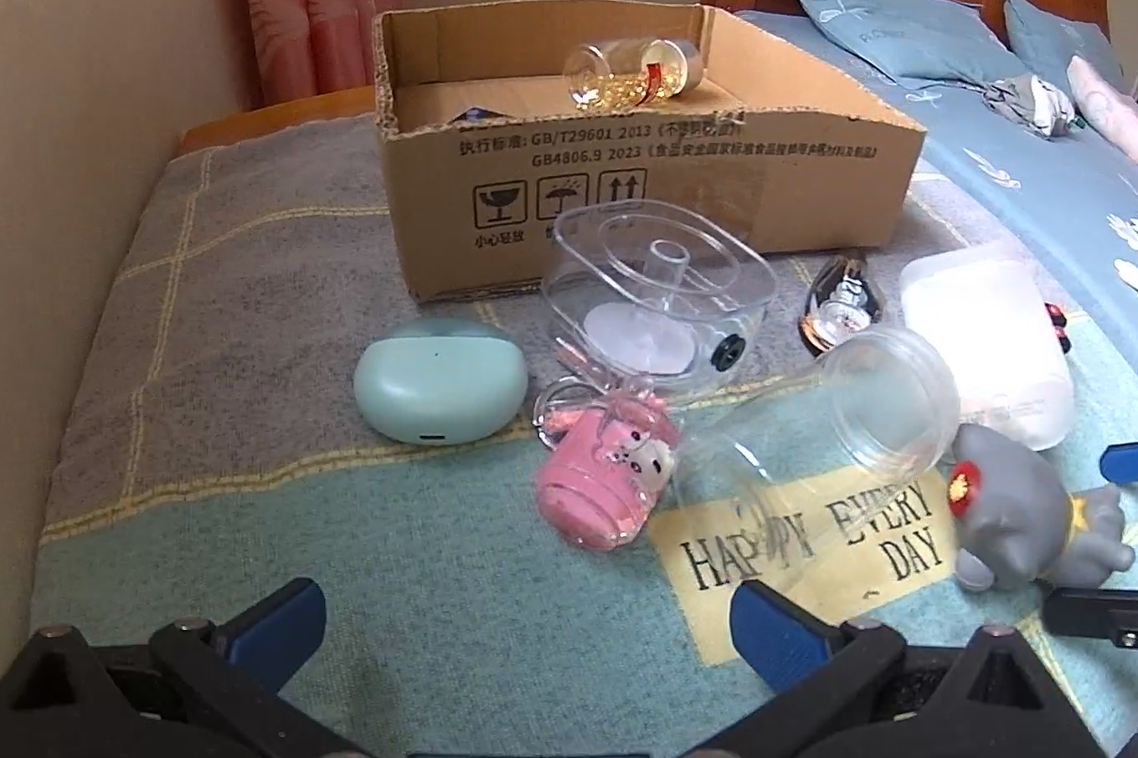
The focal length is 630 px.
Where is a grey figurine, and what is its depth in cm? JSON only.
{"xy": [1038, 510], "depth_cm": 14.3}
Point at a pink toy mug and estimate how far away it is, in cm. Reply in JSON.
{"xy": [607, 474], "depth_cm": 17.7}
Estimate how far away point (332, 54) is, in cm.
61.7
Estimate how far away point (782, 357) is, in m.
0.239
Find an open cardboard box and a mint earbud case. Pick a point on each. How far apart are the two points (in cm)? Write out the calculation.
Open cardboard box: pixel (689, 176), depth ~ 23.2 cm
Mint earbud case: pixel (440, 391), depth ~ 20.1 cm
Gap across the image ~ 13.1 cm
Depth gap = 23.2 - 20.1 = 3.1 cm
Total distance = sqrt(gap across the image**2 + depth gap**2) = sqrt(13.1**2 + 3.1**2) = 13.5 cm
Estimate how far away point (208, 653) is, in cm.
8.6
